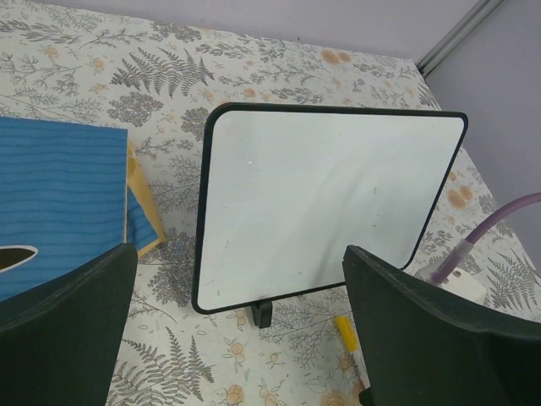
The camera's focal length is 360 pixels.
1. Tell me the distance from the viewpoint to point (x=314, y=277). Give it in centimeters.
41.0 centimeters
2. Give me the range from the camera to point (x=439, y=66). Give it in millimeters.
870 millimeters
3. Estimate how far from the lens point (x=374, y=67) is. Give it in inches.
30.5 inches
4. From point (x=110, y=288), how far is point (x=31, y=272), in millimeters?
258 millimeters
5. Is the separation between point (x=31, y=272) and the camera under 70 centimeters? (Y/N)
Y
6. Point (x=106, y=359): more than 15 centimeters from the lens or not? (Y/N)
N
